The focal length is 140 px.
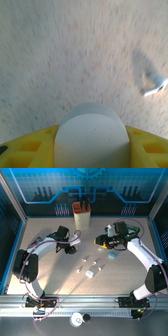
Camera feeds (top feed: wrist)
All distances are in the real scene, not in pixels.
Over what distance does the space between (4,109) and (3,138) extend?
38mm

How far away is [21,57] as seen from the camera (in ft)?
0.643

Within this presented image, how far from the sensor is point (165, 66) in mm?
173

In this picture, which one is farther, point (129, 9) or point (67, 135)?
point (129, 9)

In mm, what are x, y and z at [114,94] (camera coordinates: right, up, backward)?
(40, -13, -176)

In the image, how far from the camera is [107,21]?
0.189m

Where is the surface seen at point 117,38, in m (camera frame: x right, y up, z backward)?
(0.045, 0.062, -0.184)

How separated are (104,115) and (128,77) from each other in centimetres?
12.2

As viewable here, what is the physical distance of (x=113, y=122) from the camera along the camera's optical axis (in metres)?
0.066

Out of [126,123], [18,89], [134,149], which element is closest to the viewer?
[134,149]

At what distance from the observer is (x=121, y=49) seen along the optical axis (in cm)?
18.2

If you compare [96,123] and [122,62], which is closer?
[96,123]

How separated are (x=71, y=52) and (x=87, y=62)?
0.026 meters

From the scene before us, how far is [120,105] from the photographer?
17.4 centimetres

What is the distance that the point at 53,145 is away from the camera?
69 mm

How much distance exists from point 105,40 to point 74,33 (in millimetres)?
46

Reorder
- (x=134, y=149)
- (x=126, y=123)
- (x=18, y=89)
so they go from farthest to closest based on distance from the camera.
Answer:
(x=18, y=89), (x=126, y=123), (x=134, y=149)

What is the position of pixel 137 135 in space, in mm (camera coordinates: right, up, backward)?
(29, -28, -72)

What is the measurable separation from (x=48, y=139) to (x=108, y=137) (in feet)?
0.101

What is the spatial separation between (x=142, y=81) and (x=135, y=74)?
0.012 metres

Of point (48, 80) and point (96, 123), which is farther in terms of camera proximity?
point (48, 80)

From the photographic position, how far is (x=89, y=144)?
0.215ft

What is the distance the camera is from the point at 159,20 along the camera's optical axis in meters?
0.181
